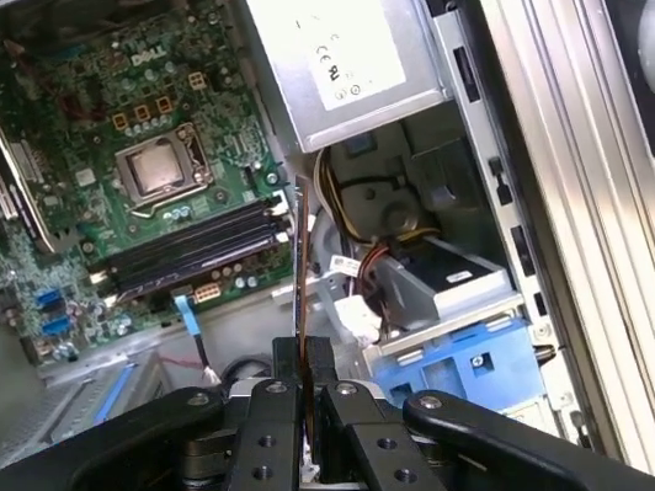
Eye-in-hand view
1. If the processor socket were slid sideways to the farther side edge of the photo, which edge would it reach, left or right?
right
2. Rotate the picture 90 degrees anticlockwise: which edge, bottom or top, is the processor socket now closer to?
bottom
